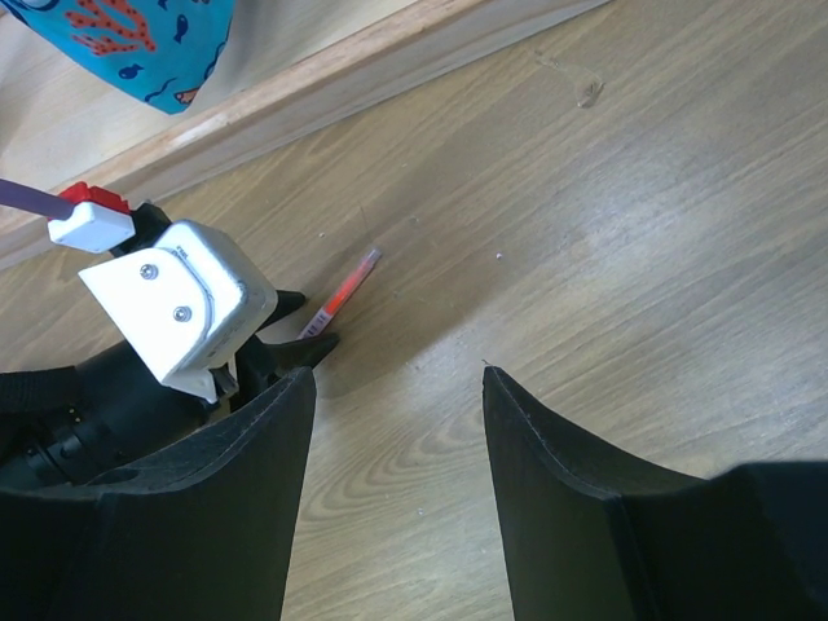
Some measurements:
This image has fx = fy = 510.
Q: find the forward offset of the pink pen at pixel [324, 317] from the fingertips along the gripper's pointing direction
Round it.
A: Around 14 centimetres.
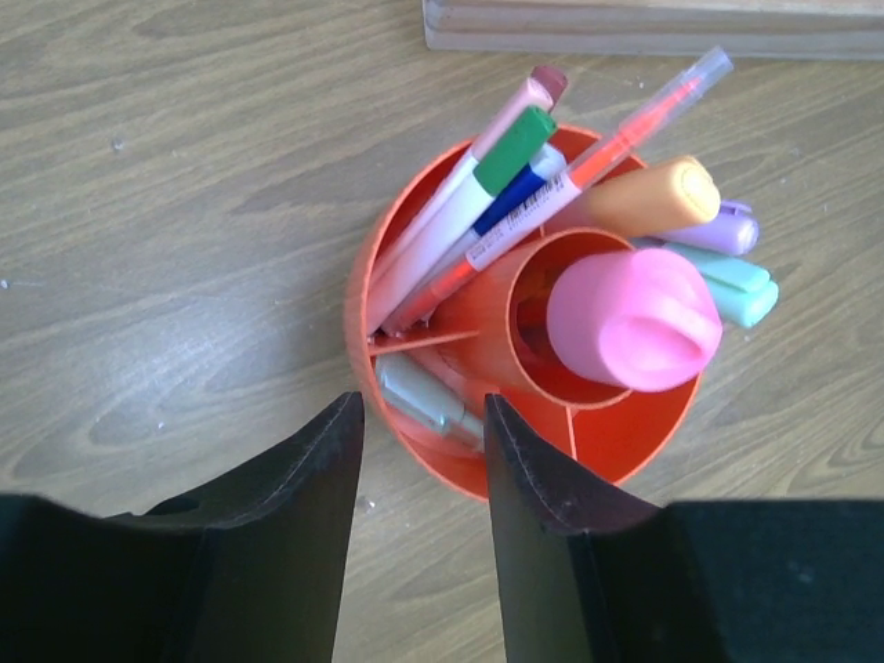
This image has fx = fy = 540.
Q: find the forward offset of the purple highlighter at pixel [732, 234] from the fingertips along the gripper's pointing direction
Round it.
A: Around 7 centimetres.
